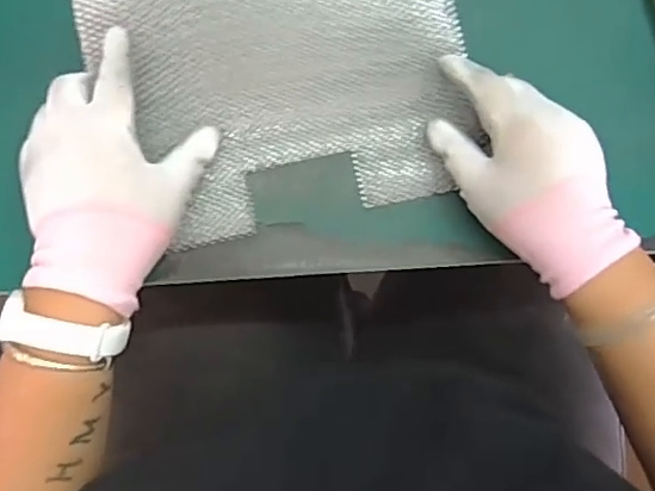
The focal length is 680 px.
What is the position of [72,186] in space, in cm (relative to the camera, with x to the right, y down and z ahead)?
(-14.5, -3.5, 39.5)

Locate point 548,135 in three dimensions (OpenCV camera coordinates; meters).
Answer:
(0.131, -0.066, 0.388)

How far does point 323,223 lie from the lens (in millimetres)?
457

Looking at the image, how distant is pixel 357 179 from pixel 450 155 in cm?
6.6

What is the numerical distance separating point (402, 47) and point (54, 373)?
29.8 centimetres

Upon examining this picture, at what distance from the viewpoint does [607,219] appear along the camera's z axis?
40.3 cm

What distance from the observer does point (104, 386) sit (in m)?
0.394

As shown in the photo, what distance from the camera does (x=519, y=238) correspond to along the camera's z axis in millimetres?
411

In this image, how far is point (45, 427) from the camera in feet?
1.269

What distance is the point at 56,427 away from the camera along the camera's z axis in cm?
38.8

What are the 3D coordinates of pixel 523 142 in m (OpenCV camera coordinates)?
(0.117, -0.062, 0.393)

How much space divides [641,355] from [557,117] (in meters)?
0.150

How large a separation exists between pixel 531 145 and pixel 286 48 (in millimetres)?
182

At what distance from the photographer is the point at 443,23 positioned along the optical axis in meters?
0.457

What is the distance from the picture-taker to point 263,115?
18.11 inches

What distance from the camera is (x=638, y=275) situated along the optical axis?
400 mm

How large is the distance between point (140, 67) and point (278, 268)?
6.33 inches
